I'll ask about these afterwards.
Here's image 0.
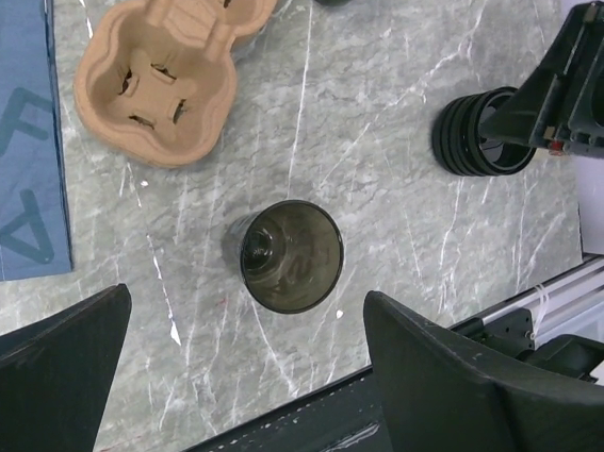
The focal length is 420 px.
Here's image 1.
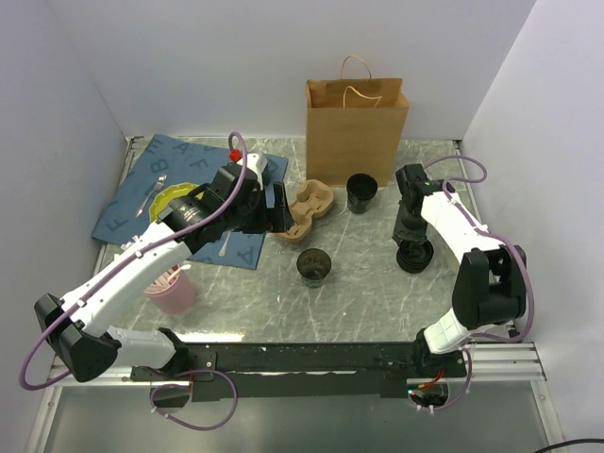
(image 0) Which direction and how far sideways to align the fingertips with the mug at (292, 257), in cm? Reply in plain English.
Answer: Looks like 3.3 centimeters to the right.
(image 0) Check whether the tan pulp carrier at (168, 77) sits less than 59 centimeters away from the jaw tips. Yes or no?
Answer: Yes
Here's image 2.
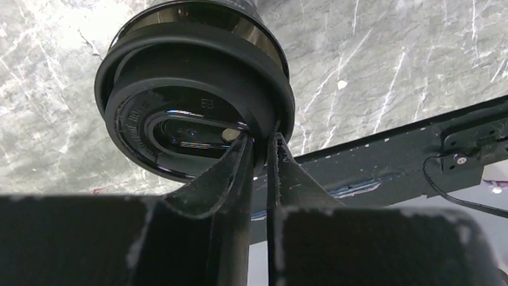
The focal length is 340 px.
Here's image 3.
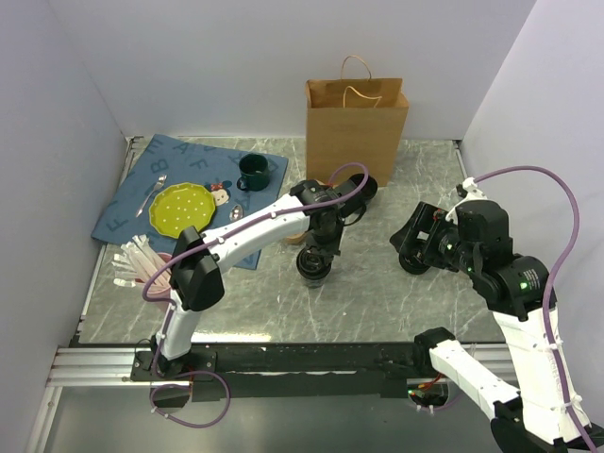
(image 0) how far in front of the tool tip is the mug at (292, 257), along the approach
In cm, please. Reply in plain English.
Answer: 16.7 centimeters ahead.
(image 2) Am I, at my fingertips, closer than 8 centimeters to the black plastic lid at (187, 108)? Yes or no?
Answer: Yes
